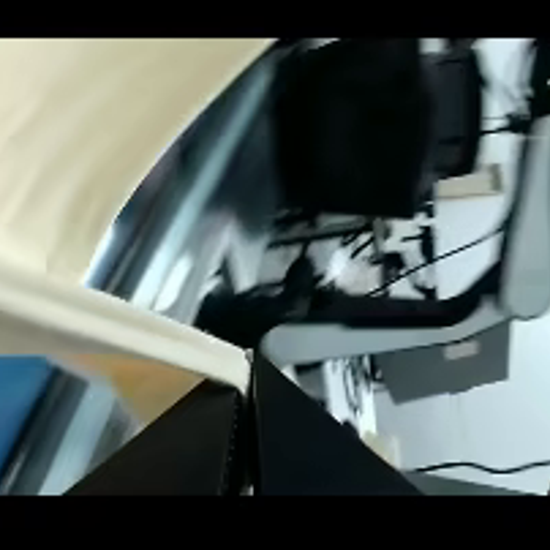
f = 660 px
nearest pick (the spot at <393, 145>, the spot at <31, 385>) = The spot at <31, 385>
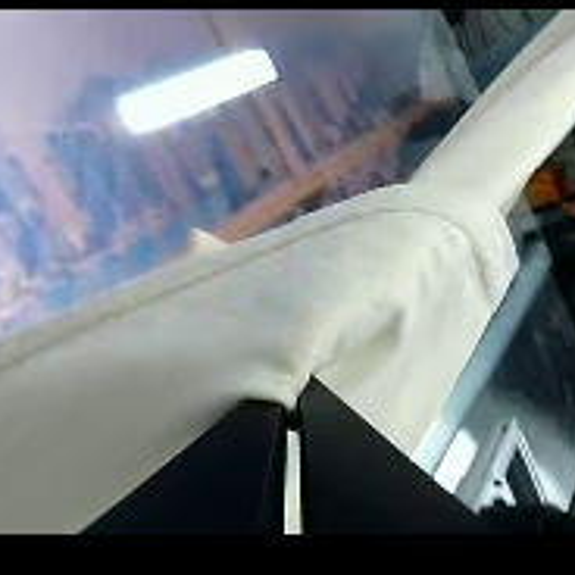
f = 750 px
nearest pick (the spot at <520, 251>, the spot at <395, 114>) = The spot at <395, 114>
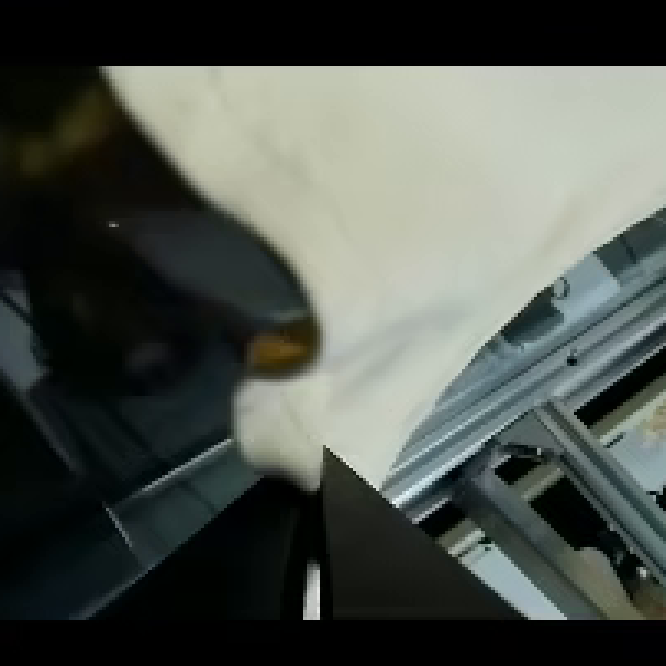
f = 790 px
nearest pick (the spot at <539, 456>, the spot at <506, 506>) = The spot at <539, 456>
